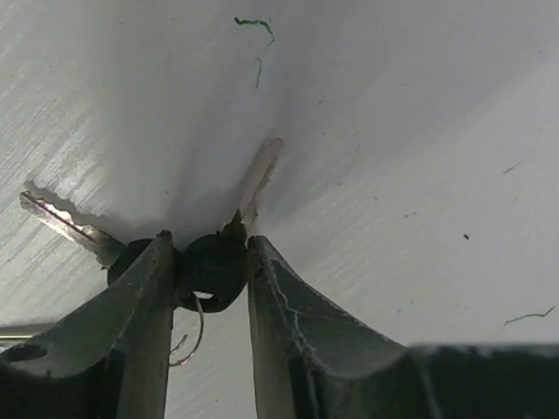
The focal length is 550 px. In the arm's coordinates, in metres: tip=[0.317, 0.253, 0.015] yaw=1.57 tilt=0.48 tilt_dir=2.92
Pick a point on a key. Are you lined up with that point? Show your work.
Key: at (213, 269)
Going straight down, the gripper lands at: (206, 235)
Error right in the picture ≈ 0.001 m
Error up in the picture ≈ -0.008 m
Picture right, in the arm's axes = (cos(yaw), sin(yaw)) = (cos(1.57), sin(1.57)) = (0.001, 1.000)
Picture up, in the arm's axes = (-sin(yaw), cos(yaw)) = (-1.000, 0.001)
Move = error right * picture right + error up * picture up = 0.001 * (0.001, 1.000) + (-0.008) * (-1.000, 0.001) = (0.008, 0.001) m
Target = tip + move = (0.317, 0.253) + (0.008, 0.001) = (0.325, 0.254) m
Length of the move = sqrt(0.008^2 + 0.001^2) = 0.008 m
Lined up (within 0.02 m)? 0.008 < 0.02, so yes
